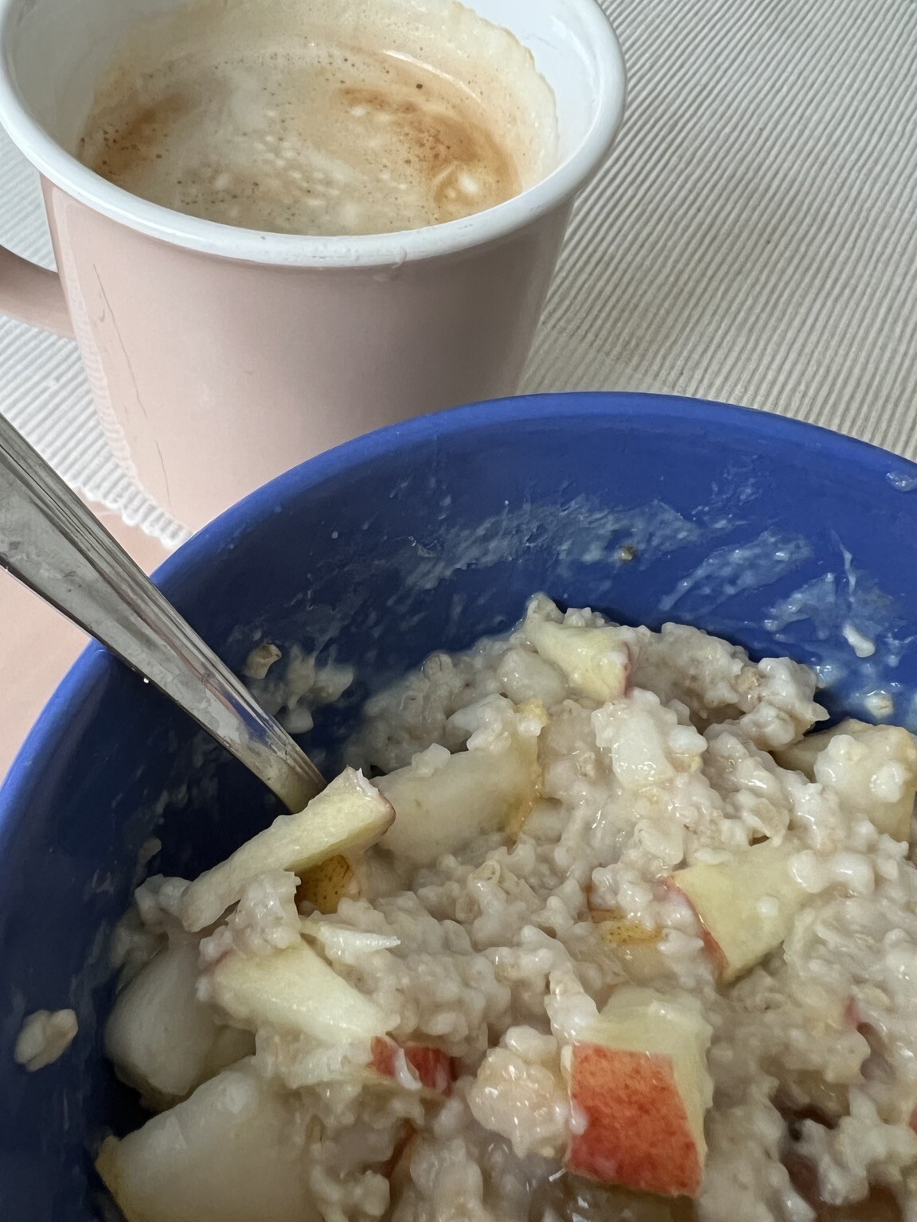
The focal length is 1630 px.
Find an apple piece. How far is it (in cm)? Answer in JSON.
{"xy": [294, 846], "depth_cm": 21.9}
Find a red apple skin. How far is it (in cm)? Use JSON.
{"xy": [632, 1123], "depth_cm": 20.5}
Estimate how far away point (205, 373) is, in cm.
24.4
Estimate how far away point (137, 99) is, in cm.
27.0
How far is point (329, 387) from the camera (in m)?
0.246
